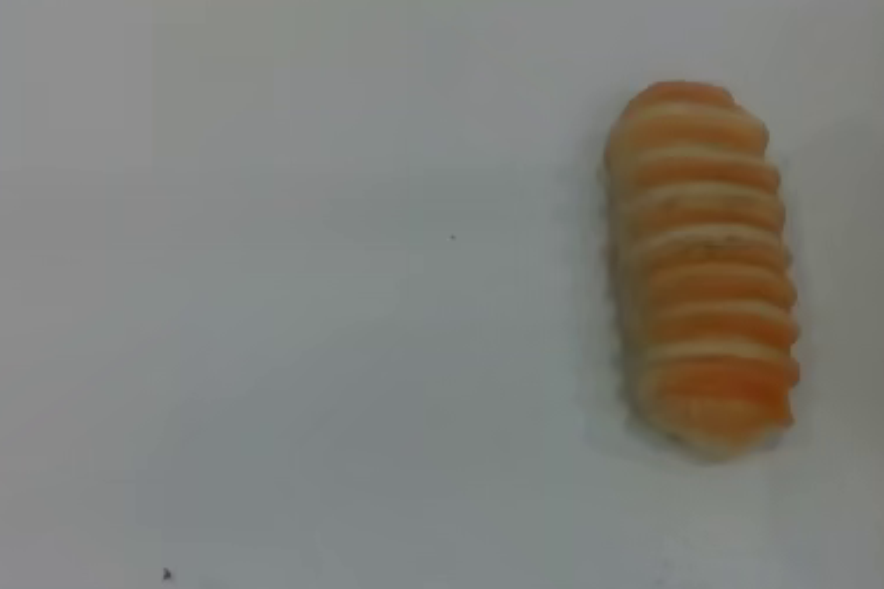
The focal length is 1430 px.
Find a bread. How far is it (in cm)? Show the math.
Pixel: (700, 253)
Edge pixels: (616, 278), (788, 257)
Apparent span = √((788 − 616)² + (278 − 257)²) = 173 px
Actual span ≈ 6.2 cm
Distance from the camera = focal length × actual span / apparent span = 1430 × 6.2 / 173 = 51.2 cm
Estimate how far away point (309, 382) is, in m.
0.509
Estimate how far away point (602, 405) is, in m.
0.515
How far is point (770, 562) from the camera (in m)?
0.497
